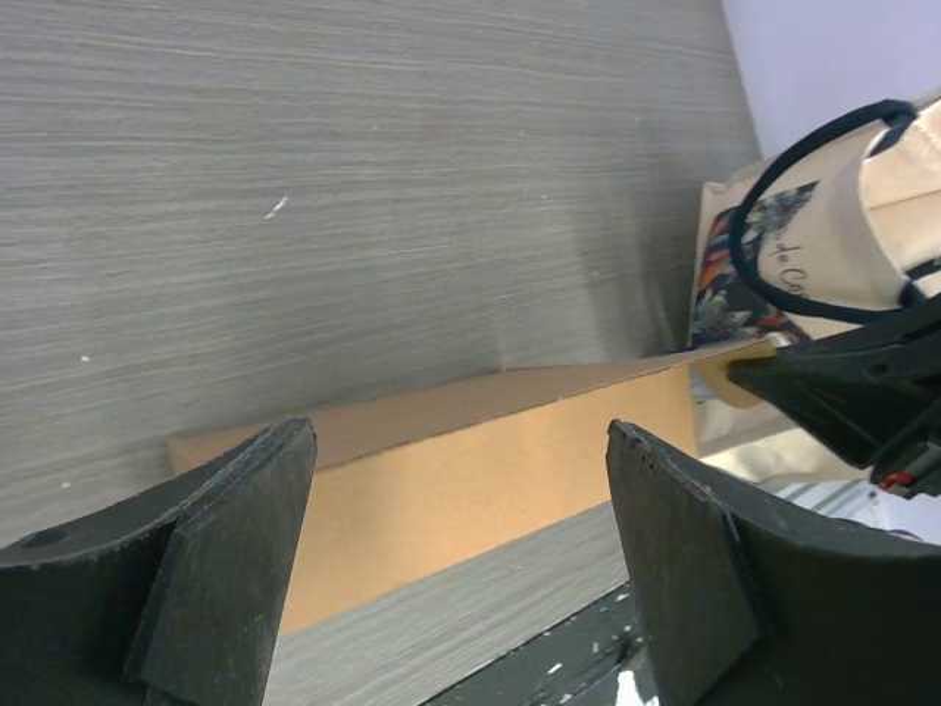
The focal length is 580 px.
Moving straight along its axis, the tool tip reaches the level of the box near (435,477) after 3.5 cm.
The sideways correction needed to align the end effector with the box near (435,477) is 1.1 cm left.
